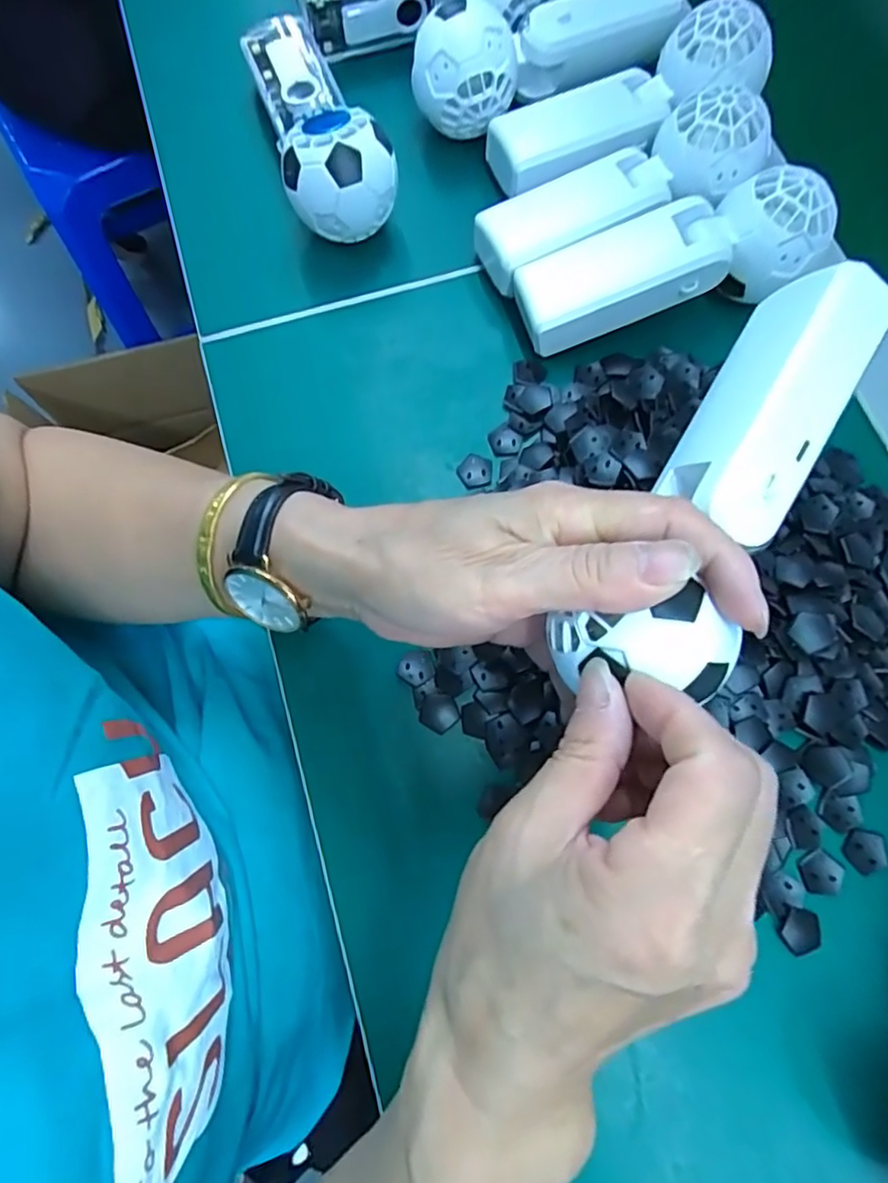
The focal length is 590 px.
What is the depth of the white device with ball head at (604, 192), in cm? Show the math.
Opposite edges: (481, 265), (768, 110)
Actual span ≈ 18.6 cm
Span in pixels = √((768 − 481)² + (265 − 110)²) = 326 px
Distance from the camera = focal length × actual span / span in pixels = 590 × 18.6 / 326 = 33.7 cm
